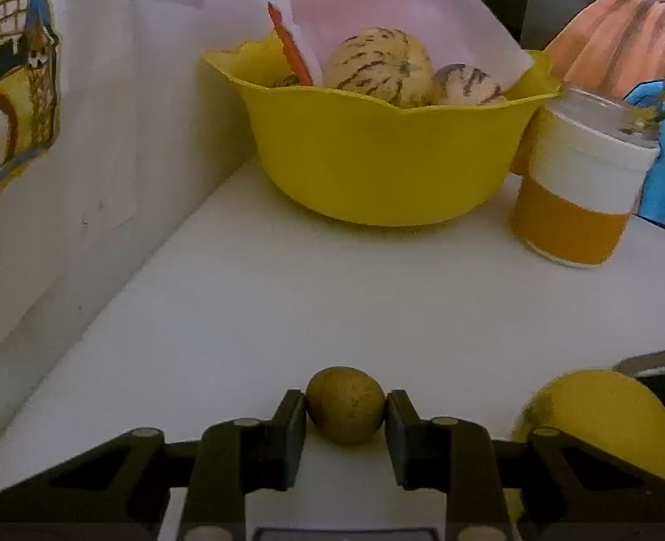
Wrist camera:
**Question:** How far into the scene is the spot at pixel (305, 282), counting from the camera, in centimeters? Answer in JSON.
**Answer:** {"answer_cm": 23.5}

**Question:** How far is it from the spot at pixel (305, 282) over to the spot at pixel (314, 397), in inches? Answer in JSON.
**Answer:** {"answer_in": 3.5}

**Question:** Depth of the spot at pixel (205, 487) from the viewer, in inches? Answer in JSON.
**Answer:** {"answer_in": 2.9}

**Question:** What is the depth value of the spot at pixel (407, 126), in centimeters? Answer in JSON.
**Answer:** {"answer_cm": 20.1}

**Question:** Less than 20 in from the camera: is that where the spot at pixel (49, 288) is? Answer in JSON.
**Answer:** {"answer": true}

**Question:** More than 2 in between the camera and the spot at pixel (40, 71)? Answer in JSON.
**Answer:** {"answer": true}

